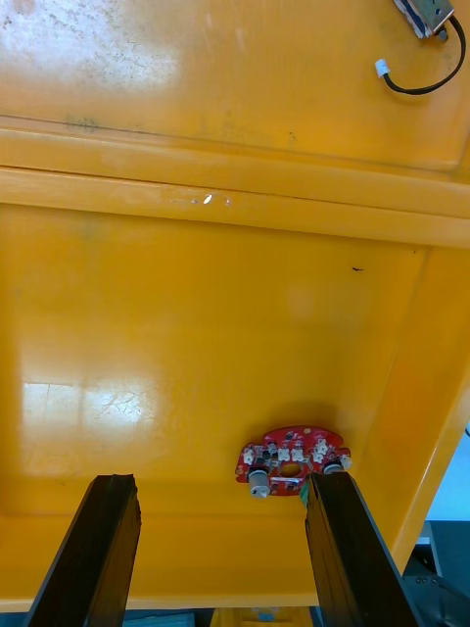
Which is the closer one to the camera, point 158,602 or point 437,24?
point 437,24

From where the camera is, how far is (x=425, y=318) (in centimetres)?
26.1

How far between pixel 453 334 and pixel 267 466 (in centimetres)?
17.4

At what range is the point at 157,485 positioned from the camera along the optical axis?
0.324 metres

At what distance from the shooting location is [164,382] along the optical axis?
28.4cm

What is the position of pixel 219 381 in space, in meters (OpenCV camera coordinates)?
(-0.004, 0.058, 0.288)

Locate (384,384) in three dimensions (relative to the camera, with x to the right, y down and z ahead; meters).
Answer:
(0.125, 0.063, 0.301)

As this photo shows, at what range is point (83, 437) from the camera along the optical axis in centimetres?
29.8

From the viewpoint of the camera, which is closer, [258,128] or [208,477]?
[258,128]

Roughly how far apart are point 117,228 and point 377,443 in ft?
0.842

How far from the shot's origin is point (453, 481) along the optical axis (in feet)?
1.160

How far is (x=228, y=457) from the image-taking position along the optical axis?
0.318m

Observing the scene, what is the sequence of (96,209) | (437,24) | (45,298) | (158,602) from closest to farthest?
(96,209) < (437,24) < (45,298) < (158,602)

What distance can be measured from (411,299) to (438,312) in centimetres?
2.6

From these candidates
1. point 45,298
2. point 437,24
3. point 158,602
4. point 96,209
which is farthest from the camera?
point 158,602

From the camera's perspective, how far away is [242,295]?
26.2cm

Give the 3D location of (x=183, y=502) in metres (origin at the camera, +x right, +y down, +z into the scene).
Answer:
(-0.037, 0.173, 0.334)

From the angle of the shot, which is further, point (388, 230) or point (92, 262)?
point (92, 262)

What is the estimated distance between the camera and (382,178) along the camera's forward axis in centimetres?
17.5

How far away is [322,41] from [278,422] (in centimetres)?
25.8

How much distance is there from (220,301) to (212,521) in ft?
0.696

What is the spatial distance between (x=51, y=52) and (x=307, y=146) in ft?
0.487

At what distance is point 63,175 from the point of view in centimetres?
16.4
